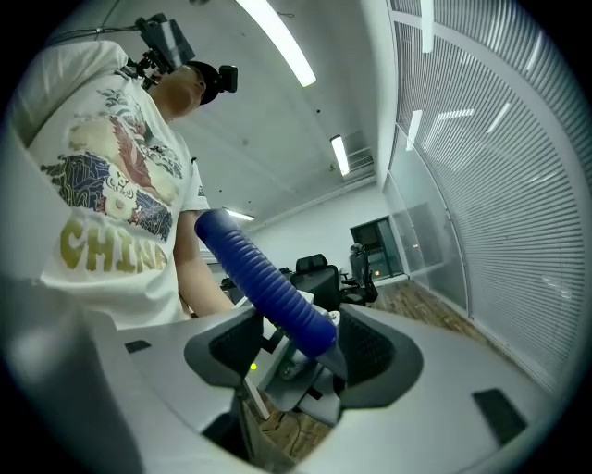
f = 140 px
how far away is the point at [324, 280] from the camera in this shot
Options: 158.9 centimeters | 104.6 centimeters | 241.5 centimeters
158.9 centimeters
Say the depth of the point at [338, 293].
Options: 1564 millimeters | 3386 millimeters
1564 millimeters
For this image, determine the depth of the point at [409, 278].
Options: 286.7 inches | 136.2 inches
136.2 inches
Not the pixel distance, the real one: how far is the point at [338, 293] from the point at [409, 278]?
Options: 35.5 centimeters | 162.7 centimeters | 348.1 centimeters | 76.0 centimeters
348.1 centimeters
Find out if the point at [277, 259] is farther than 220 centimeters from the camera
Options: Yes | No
Yes
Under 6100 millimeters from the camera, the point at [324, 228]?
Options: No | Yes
Yes
